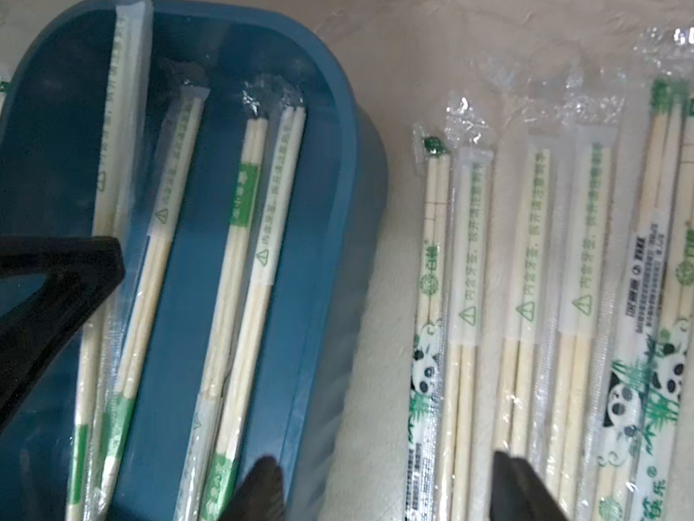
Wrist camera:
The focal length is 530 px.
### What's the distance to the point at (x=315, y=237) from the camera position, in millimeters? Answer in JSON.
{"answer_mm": 243}

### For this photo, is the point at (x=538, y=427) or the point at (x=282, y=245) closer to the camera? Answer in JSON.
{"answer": "point at (x=538, y=427)"}

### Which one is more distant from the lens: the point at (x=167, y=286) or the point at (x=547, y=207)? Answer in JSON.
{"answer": "point at (x=167, y=286)"}

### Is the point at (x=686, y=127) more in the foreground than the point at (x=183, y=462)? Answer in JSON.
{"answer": true}

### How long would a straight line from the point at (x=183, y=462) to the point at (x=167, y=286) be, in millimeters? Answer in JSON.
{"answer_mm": 77}

